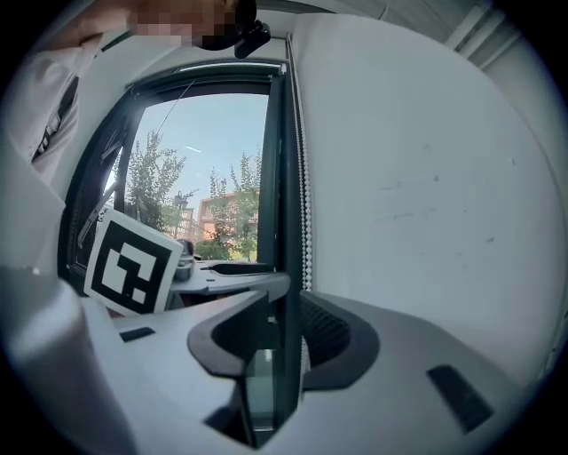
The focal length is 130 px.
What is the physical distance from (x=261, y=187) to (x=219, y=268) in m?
0.165

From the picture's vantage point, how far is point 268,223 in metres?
0.243

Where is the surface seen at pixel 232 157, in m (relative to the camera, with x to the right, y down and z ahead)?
(-0.184, -0.239, 0.435)

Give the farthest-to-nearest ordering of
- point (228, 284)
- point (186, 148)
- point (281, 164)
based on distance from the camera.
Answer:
point (186, 148) → point (281, 164) → point (228, 284)

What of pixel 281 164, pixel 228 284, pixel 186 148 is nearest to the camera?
pixel 228 284

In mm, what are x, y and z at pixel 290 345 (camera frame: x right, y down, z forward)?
(10, 193, 171)

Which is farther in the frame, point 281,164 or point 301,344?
point 281,164

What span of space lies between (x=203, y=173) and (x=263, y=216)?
0.350 m

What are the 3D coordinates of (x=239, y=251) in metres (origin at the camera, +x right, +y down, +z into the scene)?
(-0.157, 0.096, 0.446)

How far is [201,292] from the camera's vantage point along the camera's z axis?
3.65 inches

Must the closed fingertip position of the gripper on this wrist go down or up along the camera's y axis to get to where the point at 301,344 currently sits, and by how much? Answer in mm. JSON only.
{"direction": "down", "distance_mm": 142}

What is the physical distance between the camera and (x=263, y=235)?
23.7 centimetres

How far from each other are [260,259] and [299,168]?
17.9cm

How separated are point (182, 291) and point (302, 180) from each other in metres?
0.225

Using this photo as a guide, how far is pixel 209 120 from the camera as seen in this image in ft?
1.337

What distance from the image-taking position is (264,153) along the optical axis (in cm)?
27.1

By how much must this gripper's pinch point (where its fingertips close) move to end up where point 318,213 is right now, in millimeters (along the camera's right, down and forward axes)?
(55, -68, 80)

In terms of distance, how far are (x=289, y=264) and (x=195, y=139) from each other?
0.558 m

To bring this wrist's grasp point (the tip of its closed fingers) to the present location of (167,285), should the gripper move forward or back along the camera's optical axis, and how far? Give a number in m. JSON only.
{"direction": "back", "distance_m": 0.037}

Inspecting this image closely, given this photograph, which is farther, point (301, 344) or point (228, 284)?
point (301, 344)

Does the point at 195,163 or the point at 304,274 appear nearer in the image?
the point at 304,274

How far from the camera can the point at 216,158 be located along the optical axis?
0.425 m

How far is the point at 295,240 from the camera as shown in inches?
8.14

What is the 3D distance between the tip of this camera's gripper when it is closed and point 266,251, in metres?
0.128

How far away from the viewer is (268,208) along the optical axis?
0.813 ft

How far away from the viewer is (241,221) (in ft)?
1.479

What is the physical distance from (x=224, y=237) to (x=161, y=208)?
0.283m
